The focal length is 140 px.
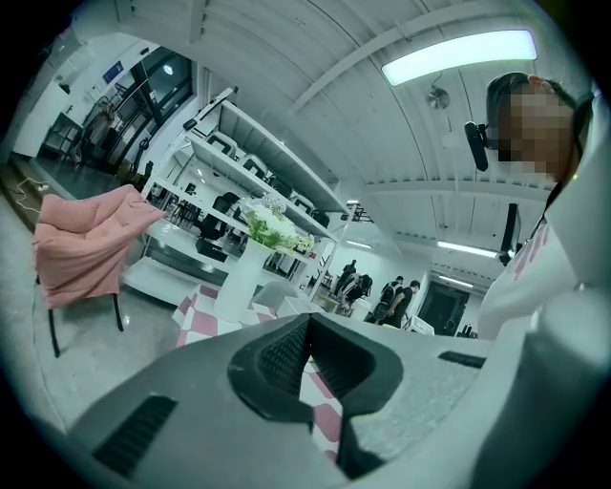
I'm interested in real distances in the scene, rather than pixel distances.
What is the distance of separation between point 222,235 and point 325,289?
4.628 m

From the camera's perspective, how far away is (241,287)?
0.361 meters

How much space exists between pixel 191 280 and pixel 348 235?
5.394 meters

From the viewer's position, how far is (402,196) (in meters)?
2.525

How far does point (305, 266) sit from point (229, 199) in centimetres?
168.7

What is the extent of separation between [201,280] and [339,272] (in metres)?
5.090

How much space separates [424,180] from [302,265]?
2.449 m

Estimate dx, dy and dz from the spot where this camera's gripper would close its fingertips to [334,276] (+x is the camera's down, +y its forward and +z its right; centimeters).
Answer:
(140.6, 584.1, 115.0)

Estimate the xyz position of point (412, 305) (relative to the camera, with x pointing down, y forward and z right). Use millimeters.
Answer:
(1975, 3709, 3299)

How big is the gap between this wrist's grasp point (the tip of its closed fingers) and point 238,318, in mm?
372

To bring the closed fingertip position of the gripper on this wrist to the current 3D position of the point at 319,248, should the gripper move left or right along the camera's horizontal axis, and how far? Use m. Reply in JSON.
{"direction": "right", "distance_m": 0.172}

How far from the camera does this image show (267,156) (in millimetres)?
1534

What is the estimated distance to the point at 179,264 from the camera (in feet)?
4.708

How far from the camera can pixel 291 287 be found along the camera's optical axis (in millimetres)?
1070

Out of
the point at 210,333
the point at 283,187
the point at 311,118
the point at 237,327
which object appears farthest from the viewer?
the point at 311,118

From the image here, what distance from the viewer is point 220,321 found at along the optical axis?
0.326m

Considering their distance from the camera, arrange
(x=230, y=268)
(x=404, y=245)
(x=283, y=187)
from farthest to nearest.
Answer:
(x=404, y=245)
(x=283, y=187)
(x=230, y=268)

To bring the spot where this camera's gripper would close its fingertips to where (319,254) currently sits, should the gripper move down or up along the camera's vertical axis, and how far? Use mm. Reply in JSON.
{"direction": "down", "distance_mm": 132}

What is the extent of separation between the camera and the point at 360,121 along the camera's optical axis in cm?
158.1

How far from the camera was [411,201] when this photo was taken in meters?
2.497

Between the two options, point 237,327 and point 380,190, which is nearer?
point 237,327

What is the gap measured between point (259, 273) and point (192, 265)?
5.866ft

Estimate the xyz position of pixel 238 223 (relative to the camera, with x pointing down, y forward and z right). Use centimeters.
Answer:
(-17.1, 121.4, -61.8)

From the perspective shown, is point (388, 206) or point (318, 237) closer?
point (318, 237)

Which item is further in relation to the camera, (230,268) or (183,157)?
(183,157)

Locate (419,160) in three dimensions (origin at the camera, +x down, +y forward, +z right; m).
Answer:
(-1.182, 1.619, 1.632)

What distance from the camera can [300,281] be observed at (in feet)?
6.521
